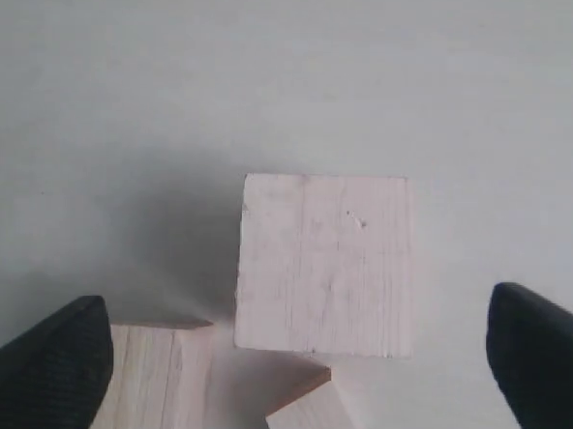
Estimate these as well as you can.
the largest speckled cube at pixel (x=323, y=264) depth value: 20.8 cm
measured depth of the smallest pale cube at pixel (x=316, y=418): 24.9 cm
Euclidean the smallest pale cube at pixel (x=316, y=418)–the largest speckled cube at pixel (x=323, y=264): 9.2 cm
